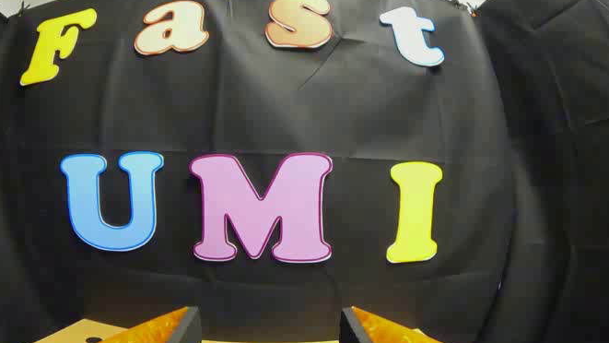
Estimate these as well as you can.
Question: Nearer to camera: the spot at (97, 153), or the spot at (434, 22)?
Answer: spot at (97, 153)

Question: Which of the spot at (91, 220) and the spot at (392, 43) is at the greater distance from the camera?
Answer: spot at (392, 43)

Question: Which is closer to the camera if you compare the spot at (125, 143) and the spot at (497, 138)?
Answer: spot at (125, 143)

